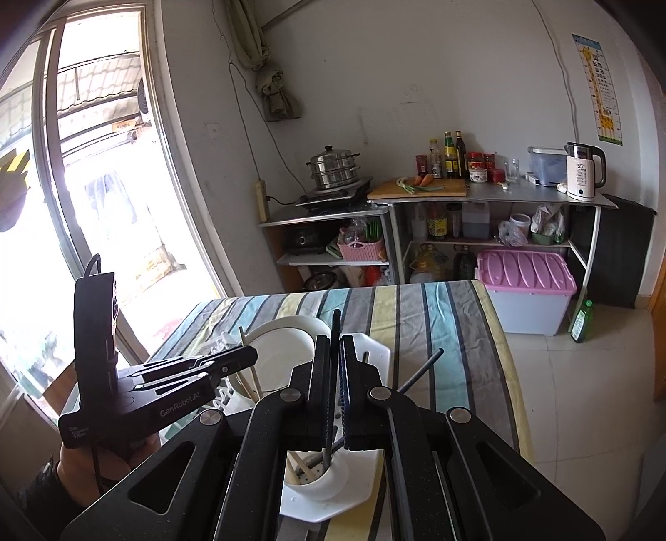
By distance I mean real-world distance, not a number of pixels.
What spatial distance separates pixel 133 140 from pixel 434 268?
139.66 inches

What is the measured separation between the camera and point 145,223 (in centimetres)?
245.6

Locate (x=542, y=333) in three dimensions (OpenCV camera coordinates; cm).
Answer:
(109.7, 28.2, 96.7)

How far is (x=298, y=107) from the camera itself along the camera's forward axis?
1369 mm

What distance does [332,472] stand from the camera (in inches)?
7.30

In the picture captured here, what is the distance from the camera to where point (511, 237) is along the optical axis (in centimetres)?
108.4

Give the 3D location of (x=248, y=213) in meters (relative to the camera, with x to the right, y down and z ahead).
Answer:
(-0.448, -0.360, 1.315)

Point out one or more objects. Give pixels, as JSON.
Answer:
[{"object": "black chopstick", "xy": [335, 329]}]

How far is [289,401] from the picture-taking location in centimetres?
7.6

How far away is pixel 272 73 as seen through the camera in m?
1.176

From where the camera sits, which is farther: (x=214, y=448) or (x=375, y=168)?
(x=375, y=168)

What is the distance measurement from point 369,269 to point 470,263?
2.011 ft

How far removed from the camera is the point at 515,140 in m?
0.946

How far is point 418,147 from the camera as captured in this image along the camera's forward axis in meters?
1.239

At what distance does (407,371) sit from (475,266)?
123.0 cm

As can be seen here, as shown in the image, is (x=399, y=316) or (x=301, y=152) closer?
(x=399, y=316)

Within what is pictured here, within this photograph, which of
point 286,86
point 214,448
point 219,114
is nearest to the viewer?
point 214,448

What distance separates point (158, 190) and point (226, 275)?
6.560 feet
